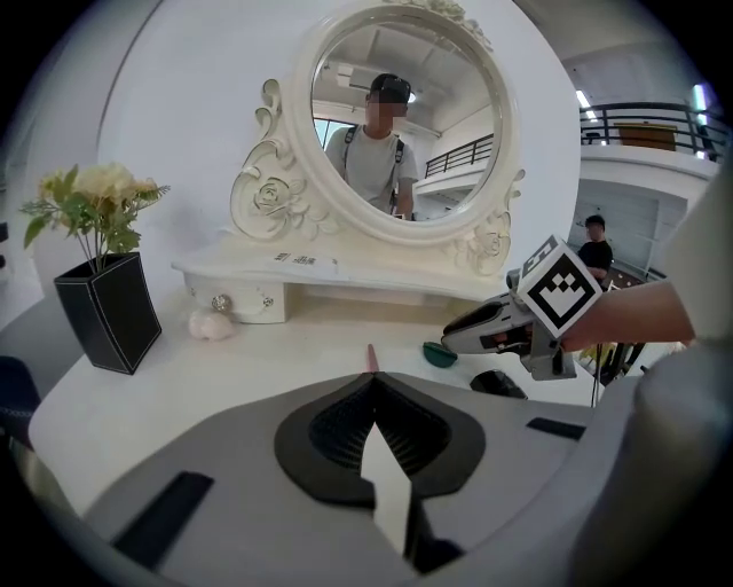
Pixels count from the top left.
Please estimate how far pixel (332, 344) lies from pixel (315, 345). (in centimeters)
2.4 cm.
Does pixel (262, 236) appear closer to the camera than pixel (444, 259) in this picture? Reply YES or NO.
YES.
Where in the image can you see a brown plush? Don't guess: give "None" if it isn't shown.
None
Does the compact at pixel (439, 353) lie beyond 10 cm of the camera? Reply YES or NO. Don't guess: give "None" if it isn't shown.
YES.
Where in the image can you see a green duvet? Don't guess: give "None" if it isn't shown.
None
